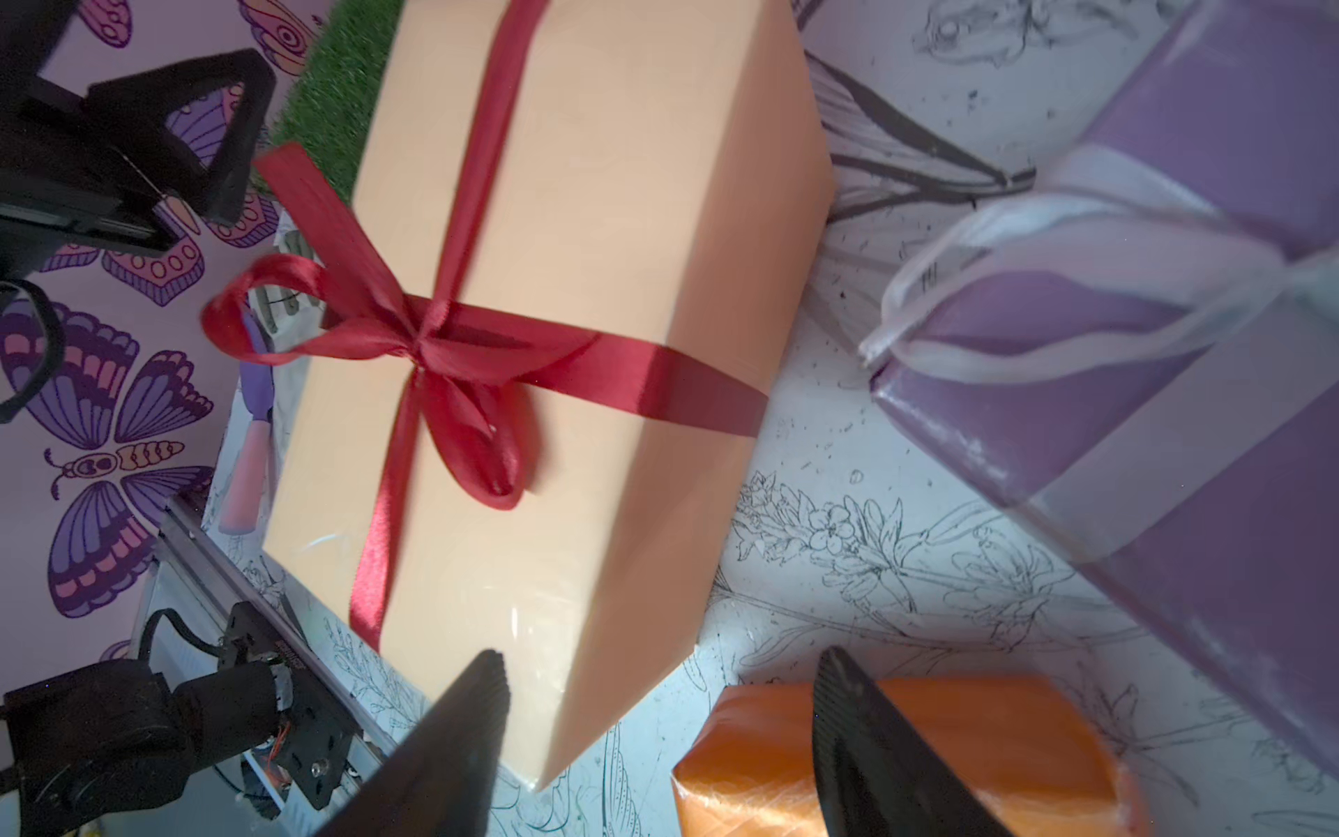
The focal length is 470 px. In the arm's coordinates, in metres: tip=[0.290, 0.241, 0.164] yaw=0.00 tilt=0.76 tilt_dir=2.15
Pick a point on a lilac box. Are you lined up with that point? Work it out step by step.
Lilac box: at (1194, 448)
Spot straight below the gripper: (807, 566)
Error right in the image: about 0.111 m
Error up in the image: about 0.045 m
Image right, in the arm's axes = (cos(yaw), sin(yaw)) = (cos(0.00), sin(0.00)) = (1.000, 0.000)
Image up, in the arm's axes = (-sin(yaw), cos(yaw)) = (0.000, 1.000)
Move = error right * image right + error up * image up = 0.111 * (1.000, 0.000) + 0.045 * (0.000, 1.000) = (0.111, 0.045) m
New position = tip + move = (0.290, 0.241) + (0.111, 0.045) = (0.401, 0.286) m
Distance to move = sqrt(0.111^2 + 0.045^2) = 0.120 m
Lined up (within 0.02 m)? 0.120 >= 0.02, so no
